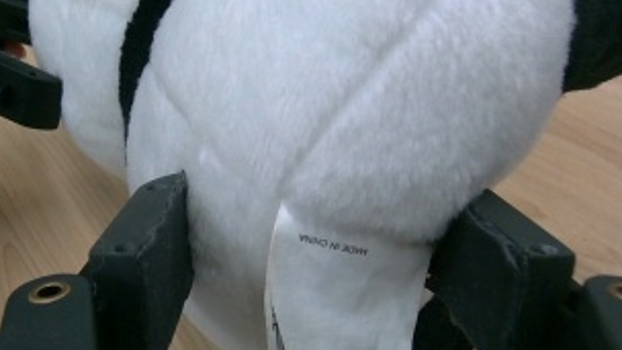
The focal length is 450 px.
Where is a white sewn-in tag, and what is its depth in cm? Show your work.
Position in the image: (344, 279)
Endpoints: (267, 312), (410, 337)
Apparent span = √((410 - 267)² + (337 - 312)²) = 145 px
Physical span ≈ 3.4 cm
Depth = focal length · physical span / apparent span = 450 · 3.4 / 145 = 10.6 cm
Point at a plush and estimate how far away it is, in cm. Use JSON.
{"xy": [336, 72], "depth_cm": 8.9}
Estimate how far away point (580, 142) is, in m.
0.235
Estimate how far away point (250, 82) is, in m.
0.100
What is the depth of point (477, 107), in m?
0.085
